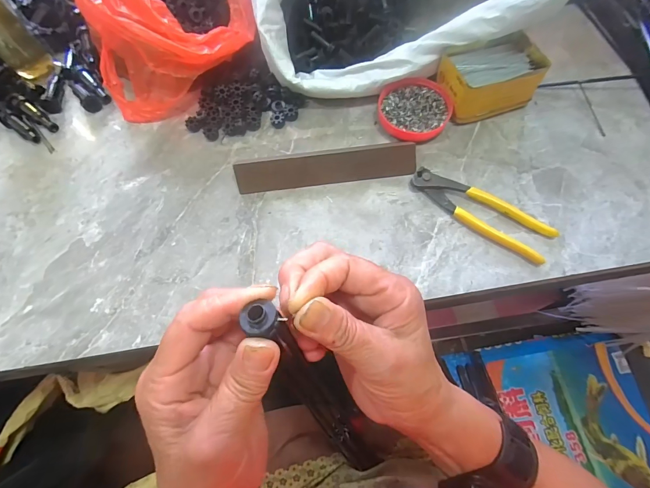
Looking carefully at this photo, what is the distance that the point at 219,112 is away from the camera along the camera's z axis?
0.462m

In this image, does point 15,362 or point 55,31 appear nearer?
point 15,362

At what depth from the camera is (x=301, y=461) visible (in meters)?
0.450

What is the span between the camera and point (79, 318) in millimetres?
369

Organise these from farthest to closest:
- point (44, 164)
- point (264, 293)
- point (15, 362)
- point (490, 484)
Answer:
point (44, 164) → point (15, 362) → point (490, 484) → point (264, 293)

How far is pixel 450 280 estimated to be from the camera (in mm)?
365

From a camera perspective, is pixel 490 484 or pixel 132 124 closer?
pixel 490 484

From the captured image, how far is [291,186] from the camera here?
41.7cm

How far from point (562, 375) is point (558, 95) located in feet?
3.006

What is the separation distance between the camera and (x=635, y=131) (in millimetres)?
430

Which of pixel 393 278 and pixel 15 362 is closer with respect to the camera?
pixel 393 278

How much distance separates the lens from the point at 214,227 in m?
0.405

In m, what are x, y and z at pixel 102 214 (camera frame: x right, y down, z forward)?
(-0.274, -0.037, 0.420)

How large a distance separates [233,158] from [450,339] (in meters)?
0.944

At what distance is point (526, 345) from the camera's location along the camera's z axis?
1.083 metres

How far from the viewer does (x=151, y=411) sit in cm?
17.7

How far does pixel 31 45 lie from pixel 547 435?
1.441 m

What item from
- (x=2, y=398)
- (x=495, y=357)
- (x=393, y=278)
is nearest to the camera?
(x=393, y=278)

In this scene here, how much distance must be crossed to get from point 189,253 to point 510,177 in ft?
1.283

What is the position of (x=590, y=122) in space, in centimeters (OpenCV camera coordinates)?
(34.3, -15.7, 44.1)

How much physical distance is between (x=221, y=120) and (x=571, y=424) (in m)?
1.209

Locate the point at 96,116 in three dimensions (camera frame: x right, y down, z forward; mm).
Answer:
(-322, -179, 483)

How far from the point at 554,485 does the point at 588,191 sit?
32.1cm
